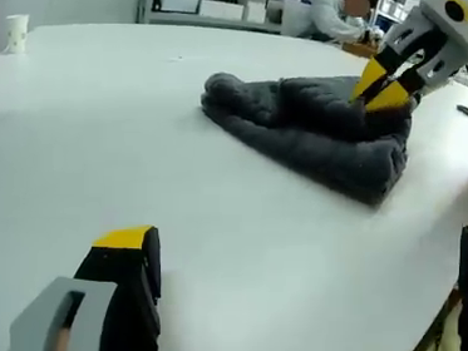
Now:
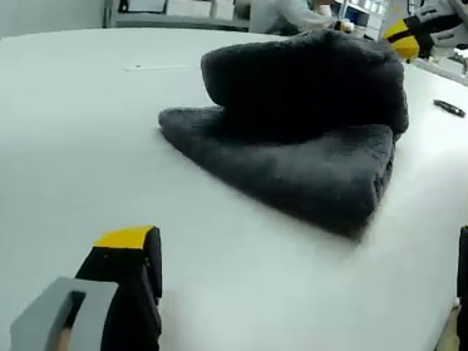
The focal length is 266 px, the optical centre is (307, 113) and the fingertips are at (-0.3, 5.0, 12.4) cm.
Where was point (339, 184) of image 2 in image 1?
[361, 154]
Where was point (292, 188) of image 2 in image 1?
[320, 158]
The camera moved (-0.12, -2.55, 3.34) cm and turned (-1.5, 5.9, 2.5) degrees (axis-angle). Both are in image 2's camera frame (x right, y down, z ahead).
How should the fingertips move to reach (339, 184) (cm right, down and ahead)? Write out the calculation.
In image 1: (361, 154)
Lens distortion: small
Without the rotation = (361, 154) rotated by (1.5, -5.9, -2.5) degrees = (334, 145)
Shift in y = 145 - 184 = -39 px
Pixels from centre = 145 - 113 = 32 px
Depth = (focal length * move down - pixels from centre * move ahead) / shift = (266 * (-2.55) - 32 * 3.34) / (-39) = (-678.3 - 106.88) / (-39) = -785.18 / (-39) = 20.1 cm
Right of the camera ≈ 2.5 cm
Down from the camera ≈ 5.6 cm
From the fingertips = (right, down, depth) - fingertips = (2.5, 5.6, 20.1) - (-0.3, 5.0, 12.4) = (2.8, 0.6, 7.7) cm
If I closed now, would that point be between the fingertips? no
